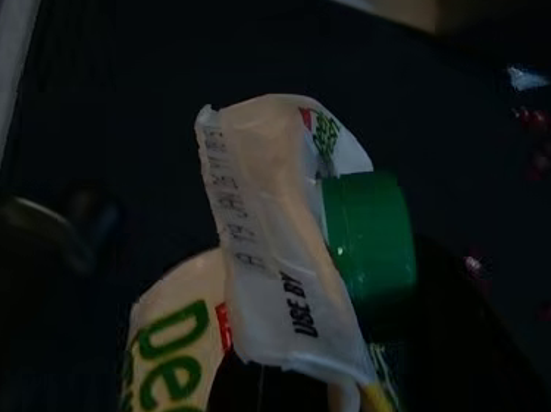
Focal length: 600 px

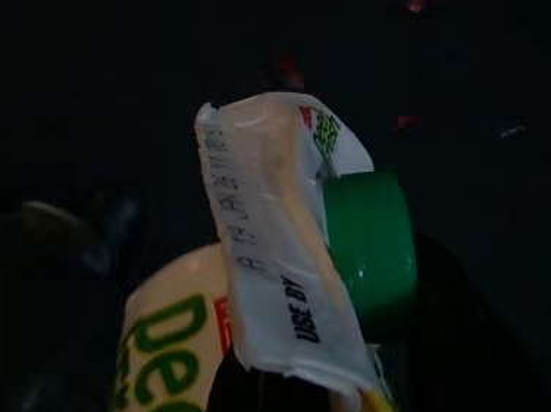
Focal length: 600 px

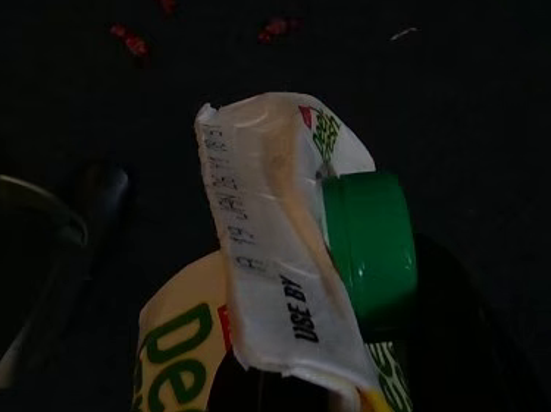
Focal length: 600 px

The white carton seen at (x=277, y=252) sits 0.075 m from the camera.
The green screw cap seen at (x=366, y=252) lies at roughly 0.081 m from the camera.
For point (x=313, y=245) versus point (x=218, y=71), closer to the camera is point (x=313, y=245).
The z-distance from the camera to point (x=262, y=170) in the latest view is 0.091 m.
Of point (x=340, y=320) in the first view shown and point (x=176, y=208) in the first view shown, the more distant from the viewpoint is point (x=176, y=208) in the first view shown.
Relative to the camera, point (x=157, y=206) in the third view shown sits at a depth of 0.655 m.
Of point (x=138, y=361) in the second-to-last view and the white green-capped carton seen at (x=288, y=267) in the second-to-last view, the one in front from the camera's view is the white green-capped carton seen at (x=288, y=267) in the second-to-last view.
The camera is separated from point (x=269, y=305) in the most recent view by 0.068 m.
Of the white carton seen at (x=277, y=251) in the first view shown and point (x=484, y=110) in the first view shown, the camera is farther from point (x=484, y=110) in the first view shown.
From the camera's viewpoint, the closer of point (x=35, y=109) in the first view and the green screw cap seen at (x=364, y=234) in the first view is the green screw cap seen at (x=364, y=234) in the first view.
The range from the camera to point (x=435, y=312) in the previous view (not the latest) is 0.077 m.
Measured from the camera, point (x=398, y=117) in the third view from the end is 0.672 m away.
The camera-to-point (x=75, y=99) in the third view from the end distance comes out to 0.626 m.
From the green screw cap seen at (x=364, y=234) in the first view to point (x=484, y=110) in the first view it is 0.663 m.
